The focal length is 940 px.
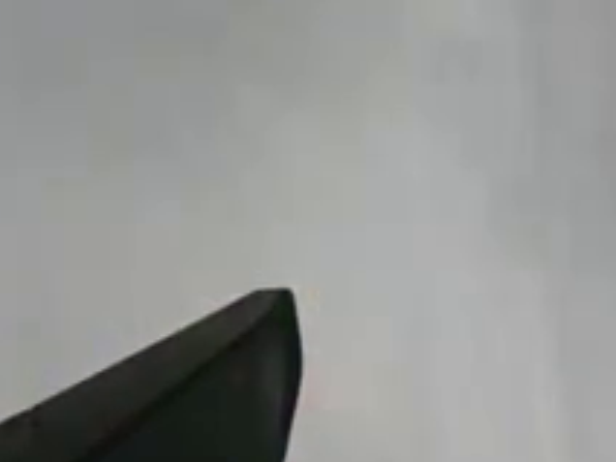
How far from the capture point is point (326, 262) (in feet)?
1.023

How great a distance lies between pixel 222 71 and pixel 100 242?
6.7 cm

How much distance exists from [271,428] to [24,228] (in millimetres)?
221

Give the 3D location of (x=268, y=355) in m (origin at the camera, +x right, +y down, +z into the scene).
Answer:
(-0.003, 0.013, 0.100)

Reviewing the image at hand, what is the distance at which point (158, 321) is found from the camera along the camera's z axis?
30.4cm

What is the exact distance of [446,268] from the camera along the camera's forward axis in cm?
31.5

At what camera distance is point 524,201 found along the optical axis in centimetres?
32.2

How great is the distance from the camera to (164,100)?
32.2 centimetres

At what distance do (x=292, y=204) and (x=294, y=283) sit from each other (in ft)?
0.085

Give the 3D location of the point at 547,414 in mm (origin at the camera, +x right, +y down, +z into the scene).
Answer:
(78, 60, 304)

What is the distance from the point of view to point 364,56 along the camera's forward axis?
332 mm

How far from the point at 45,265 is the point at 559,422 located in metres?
0.165

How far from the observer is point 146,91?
0.322m

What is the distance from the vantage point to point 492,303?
312 millimetres

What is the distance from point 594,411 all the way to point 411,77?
0.131 meters

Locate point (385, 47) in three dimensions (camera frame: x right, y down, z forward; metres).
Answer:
(0.027, -0.064, 0.333)

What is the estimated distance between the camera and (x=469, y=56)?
335 millimetres

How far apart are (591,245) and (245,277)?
117 mm

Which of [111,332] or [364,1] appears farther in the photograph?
[364,1]
